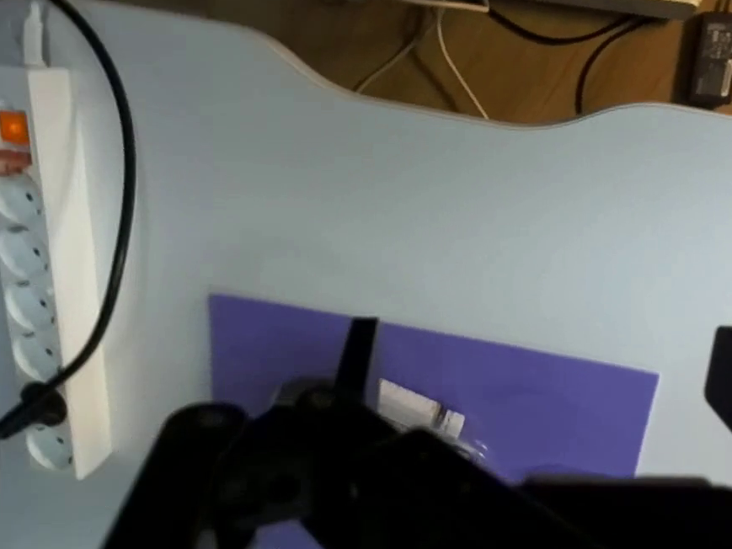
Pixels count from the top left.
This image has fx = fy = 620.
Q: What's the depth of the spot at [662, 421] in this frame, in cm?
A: about 41.2 cm
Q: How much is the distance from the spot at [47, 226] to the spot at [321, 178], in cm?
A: about 19.1 cm
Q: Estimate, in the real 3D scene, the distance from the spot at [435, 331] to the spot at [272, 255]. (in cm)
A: about 12.8 cm
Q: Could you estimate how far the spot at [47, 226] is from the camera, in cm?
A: about 44.8 cm
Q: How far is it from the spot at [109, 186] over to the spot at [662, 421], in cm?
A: about 42.5 cm
